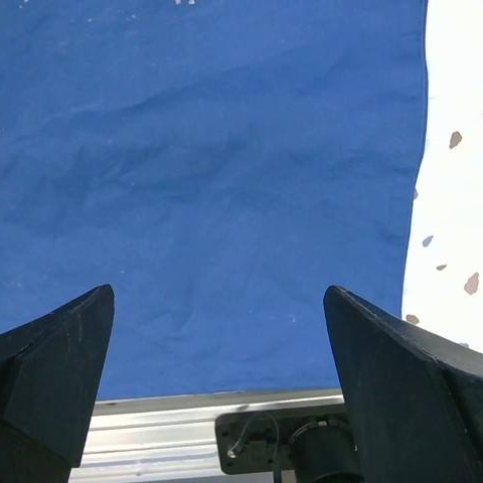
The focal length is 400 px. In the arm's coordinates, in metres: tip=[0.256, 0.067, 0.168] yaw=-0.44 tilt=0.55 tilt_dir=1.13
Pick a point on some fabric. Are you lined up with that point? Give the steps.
Fabric: pixel (208, 158)
Spot straight below the gripper: (221, 206)
Error right in the image ≈ -0.009 m
Error up in the image ≈ 0.036 m
Image right, in the arm's axes = (cos(yaw), sin(yaw)) = (cos(-0.44), sin(-0.44)) = (0.905, -0.426)
Image up, in the arm's axes = (-sin(yaw), cos(yaw)) = (0.426, 0.905)
Move = error right * image right + error up * image up = -0.009 * (0.905, -0.426) + 0.036 * (0.426, 0.905) = (0.007, 0.036) m
New position = tip + move = (0.256, 0.067) + (0.007, 0.036) = (0.263, 0.103) m
Length of the move = sqrt(0.007^2 + 0.036^2) = 0.037 m
Lined up (within 0.02 m)? 0.037 >= 0.02, so no
